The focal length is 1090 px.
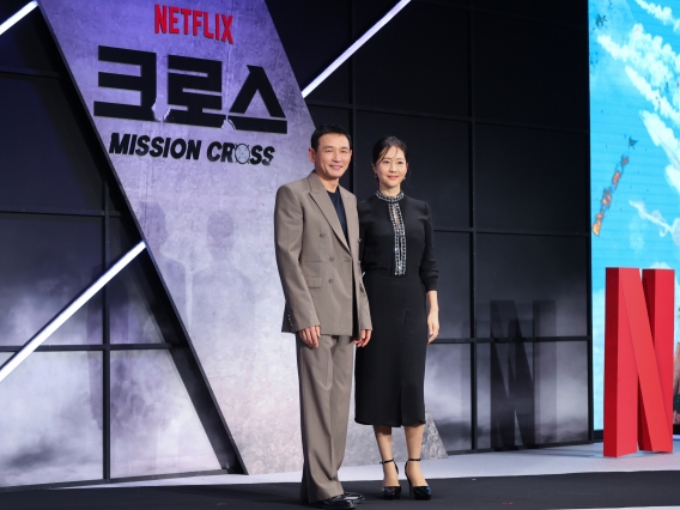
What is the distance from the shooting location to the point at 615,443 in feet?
21.9

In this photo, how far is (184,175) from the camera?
6.10 meters

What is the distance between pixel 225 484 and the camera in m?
5.70

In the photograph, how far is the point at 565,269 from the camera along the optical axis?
25.0 feet

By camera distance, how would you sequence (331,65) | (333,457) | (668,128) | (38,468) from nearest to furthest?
(333,457), (38,468), (331,65), (668,128)

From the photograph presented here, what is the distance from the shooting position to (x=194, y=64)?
6.19 metres

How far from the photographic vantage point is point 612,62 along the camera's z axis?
791 cm

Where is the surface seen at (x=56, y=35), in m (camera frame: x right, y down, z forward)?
(-1.49, -1.16, 5.76)

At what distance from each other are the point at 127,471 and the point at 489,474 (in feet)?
6.47

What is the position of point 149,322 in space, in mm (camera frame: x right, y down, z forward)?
(-1062, 376, 6072)

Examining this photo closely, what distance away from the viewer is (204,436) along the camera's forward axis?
6182 millimetres

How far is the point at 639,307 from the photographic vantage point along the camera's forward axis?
6.81 meters

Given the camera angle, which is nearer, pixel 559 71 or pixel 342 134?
pixel 342 134

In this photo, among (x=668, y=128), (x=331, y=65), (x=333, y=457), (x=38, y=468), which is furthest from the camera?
(x=668, y=128)

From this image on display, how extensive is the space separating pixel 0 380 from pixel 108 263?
831mm

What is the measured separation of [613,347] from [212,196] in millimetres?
2624

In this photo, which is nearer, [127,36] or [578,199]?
[127,36]

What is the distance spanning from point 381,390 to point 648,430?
2.64 metres

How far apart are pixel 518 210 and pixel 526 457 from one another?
170 cm

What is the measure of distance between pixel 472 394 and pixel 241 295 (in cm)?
184

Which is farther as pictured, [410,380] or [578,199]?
[578,199]

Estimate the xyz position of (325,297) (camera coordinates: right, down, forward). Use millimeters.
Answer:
(-64, 182, 4657)

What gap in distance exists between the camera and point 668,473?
19.6 feet
